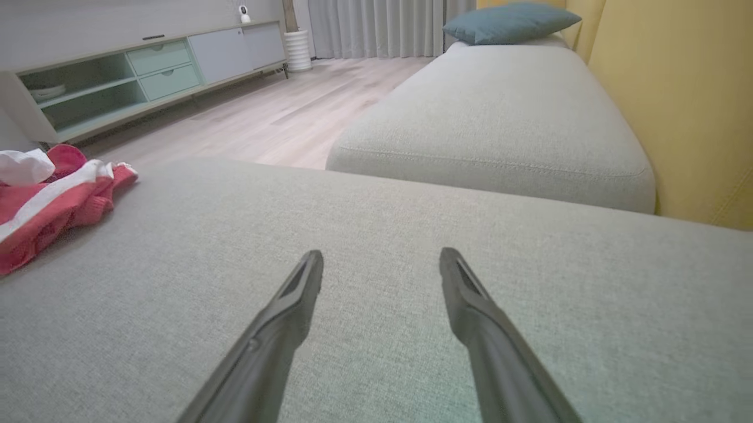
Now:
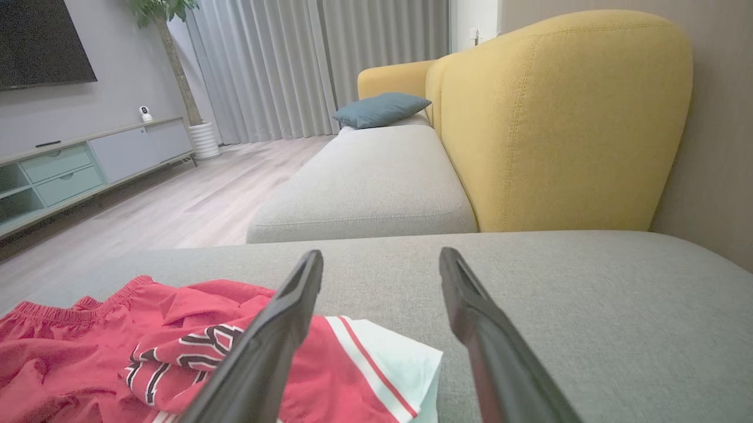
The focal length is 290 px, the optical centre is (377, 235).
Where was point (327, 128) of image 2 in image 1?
[429, 48]
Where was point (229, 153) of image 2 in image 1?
[320, 68]
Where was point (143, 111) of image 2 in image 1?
[242, 11]
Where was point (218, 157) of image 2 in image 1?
[309, 71]
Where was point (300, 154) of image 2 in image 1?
[394, 76]
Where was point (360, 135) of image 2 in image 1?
[477, 52]
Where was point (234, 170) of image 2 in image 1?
[323, 86]
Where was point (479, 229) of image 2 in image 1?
[658, 210]
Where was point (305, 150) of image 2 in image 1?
[400, 72]
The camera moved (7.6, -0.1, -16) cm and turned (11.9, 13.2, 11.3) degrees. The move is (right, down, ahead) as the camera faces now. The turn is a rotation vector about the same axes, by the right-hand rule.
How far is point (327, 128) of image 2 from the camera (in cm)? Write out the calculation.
In image 1: (429, 48)
Lens distortion: small
Without the rotation = (429, 48) rotated by (-11.9, -13.2, -11.3) degrees = (332, 125)
Parallax in x = 332 − 327 = 5 px, too small to triangulate
Estimated depth ≈ 376.5 cm
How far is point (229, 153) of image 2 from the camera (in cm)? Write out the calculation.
In image 1: (320, 68)
Lens distortion: small
Without the rotation = (320, 68) rotated by (-11.9, -13.2, -11.3) degrees = (228, 151)
Parallax in y = 151 − 153 = -2 px, too small to triangulate
Estimated depth ≈ 339.6 cm
